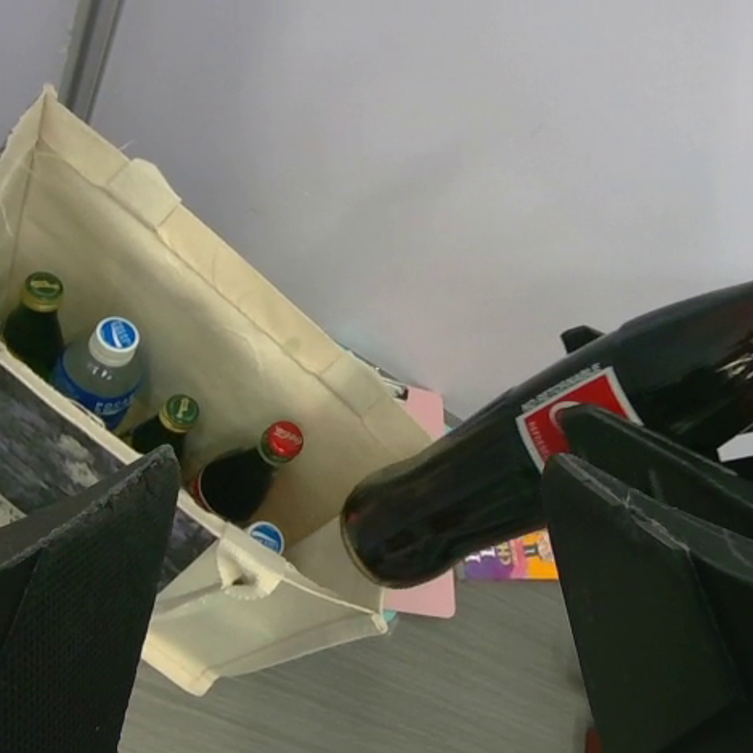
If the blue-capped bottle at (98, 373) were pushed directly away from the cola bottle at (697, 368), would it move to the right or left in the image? left
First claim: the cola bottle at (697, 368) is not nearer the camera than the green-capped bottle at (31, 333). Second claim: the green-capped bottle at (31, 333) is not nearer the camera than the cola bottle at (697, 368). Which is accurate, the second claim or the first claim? the second claim
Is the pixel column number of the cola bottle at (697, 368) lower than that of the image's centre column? no
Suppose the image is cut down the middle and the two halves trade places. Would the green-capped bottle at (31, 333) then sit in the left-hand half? no
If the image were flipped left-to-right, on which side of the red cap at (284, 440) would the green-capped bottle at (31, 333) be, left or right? right
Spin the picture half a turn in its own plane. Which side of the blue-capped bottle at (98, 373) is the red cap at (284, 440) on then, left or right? left
